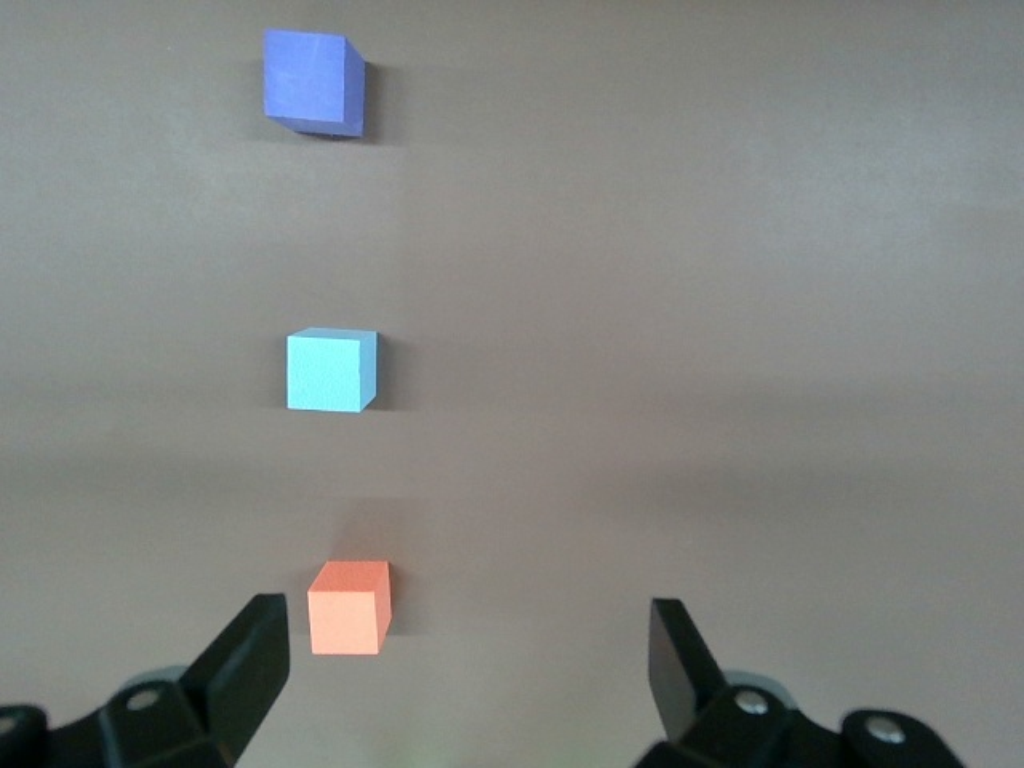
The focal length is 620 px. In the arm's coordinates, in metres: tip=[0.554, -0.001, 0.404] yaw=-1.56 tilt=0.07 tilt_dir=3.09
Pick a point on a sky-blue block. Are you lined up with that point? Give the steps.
Sky-blue block: pixel (332, 364)
Going straight down, the gripper lands at: (501, 369)
Gap right in the picture ≈ -0.135 m
Gap up in the picture ≈ 0.016 m
Picture right, in the arm's axes = (cos(yaw), sin(yaw)) = (cos(-1.56), sin(-1.56)) = (0.011, -1.000)
Picture up, in the arm's axes = (-sin(yaw), cos(yaw)) = (1.000, 0.011)
Move = gap right × picture right + gap up × picture up = -0.135 × (0.011, -1.000) + 0.016 × (1.000, 0.011) = (0.015, 0.135) m
Target = tip + move = (0.554, -0.001) + (0.015, 0.135) = (0.569, 0.134) m
Length of the move = √(0.015² + 0.135²) = 0.136 m
Lined up (within 0.02 m)? 0.136 ≥ 0.02, so no
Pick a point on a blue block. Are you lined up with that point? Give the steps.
Blue block: pixel (314, 71)
Going straight down, the gripper lands at: (501, 369)
Gap right in the picture ≈ -0.134 m
Gap up in the picture ≈ 0.236 m
Picture right, in the arm's axes = (cos(yaw), sin(yaw)) = (cos(-1.56), sin(-1.56)) = (0.011, -1.000)
Picture up, in the arm's axes = (-sin(yaw), cos(yaw)) = (1.000, 0.011)
Move = gap right × picture right + gap up × picture up = -0.134 × (0.011, -1.000) + 0.236 × (1.000, 0.011) = (0.235, 0.137) m
Target = tip + move = (0.554, -0.001) + (0.235, 0.137) = (0.789, 0.136) m
Length of the move = √(0.235² + 0.137²) = 0.272 m
Lined up (within 0.02 m)? 0.272 ≥ 0.02, so no
